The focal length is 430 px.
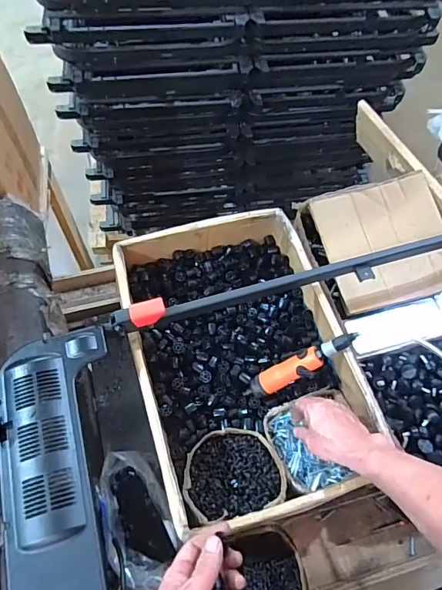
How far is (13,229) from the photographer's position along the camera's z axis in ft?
2.708

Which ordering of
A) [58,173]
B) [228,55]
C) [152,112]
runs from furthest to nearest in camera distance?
[58,173] > [152,112] > [228,55]

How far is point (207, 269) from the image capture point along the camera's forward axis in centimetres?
88.2

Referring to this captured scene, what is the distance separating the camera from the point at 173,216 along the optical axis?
5.791 ft

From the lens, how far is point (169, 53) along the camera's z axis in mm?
1173

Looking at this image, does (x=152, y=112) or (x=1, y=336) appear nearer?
(x=1, y=336)

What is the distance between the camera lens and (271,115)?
4.624ft

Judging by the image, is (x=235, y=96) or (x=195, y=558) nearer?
(x=195, y=558)

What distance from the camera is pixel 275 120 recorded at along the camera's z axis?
144.2 cm

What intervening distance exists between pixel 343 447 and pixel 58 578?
1.299 feet

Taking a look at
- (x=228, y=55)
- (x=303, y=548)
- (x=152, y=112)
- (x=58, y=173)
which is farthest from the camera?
(x=58, y=173)

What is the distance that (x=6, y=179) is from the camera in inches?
35.14

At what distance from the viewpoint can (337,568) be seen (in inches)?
30.24

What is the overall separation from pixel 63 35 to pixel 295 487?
1.134m

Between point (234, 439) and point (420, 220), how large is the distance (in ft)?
1.941

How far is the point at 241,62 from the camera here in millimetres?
1211

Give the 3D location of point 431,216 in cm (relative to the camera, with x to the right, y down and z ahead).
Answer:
(44.5, -16.7, 91.2)

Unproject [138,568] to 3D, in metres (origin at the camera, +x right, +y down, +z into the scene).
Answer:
(-0.127, 0.420, 0.664)

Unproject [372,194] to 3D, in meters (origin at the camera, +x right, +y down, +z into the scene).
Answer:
(0.328, -0.218, 0.935)

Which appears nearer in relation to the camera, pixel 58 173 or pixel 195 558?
pixel 195 558

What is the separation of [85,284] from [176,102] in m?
0.689

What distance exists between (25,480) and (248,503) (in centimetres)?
34.4

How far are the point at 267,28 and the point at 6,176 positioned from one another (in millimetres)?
745
